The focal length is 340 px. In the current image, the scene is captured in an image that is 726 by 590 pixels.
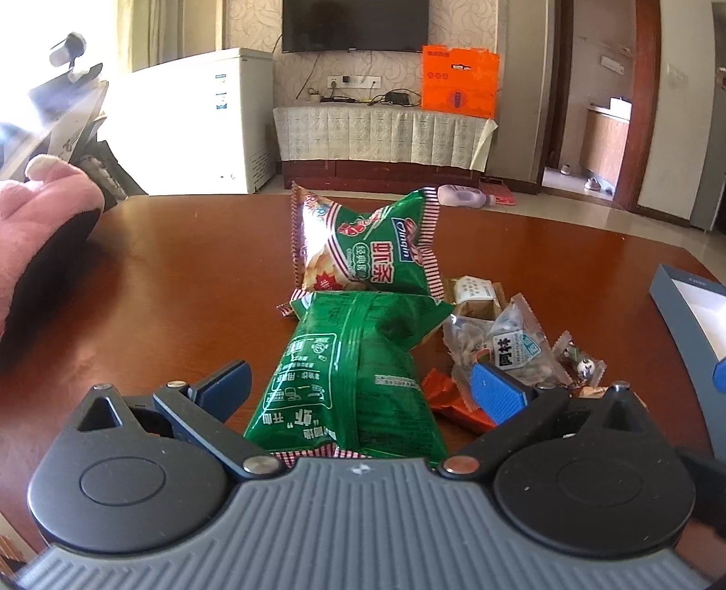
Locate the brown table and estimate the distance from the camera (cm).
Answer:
(182, 282), 32.3 cm

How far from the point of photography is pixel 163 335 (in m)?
0.254

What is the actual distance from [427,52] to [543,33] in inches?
37.68

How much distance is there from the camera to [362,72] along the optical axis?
1.898m

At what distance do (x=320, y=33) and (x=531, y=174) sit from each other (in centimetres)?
170.6

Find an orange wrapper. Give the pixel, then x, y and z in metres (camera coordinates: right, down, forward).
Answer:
(447, 400), at (0.055, 0.074, 0.204)

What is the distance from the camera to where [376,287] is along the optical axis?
262 millimetres

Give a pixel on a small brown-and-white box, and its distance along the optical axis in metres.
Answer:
[474, 295], 0.263 metres

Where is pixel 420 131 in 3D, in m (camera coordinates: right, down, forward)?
(0.315, -0.826, 1.685)

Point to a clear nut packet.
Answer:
(504, 350)

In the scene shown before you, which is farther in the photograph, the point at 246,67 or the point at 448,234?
the point at 246,67

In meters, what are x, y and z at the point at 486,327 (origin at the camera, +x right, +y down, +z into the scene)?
(0.088, 0.030, 0.227)

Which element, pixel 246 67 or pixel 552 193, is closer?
pixel 246 67

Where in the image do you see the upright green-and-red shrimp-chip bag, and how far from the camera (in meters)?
(370,245), 0.254 meters

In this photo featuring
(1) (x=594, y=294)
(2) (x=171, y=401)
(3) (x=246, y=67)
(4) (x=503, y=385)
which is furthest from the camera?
(3) (x=246, y=67)

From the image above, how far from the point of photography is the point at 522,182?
211.6 cm

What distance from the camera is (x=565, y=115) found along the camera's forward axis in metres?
2.805

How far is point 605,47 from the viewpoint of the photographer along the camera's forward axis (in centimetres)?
225.9

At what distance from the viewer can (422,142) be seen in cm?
172.0

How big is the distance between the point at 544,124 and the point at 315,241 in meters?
2.304

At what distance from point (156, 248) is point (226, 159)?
1.516m

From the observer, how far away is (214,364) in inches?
9.22
